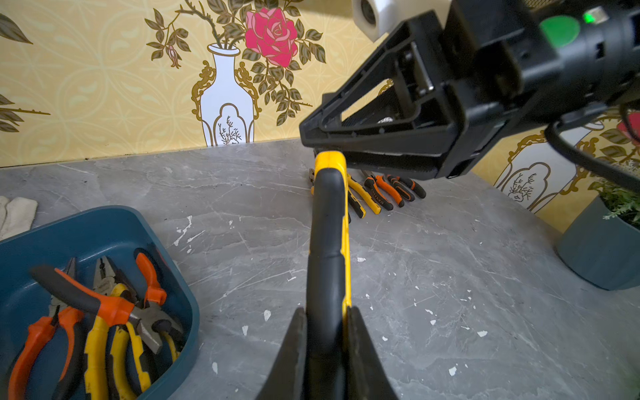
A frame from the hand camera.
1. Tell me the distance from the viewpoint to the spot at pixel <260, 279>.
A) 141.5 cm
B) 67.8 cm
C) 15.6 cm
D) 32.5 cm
D
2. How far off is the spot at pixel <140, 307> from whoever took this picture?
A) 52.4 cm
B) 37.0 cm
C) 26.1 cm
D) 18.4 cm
C
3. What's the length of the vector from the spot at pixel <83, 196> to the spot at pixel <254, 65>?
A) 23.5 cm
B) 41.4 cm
B
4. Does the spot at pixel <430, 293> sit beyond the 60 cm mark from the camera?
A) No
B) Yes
A
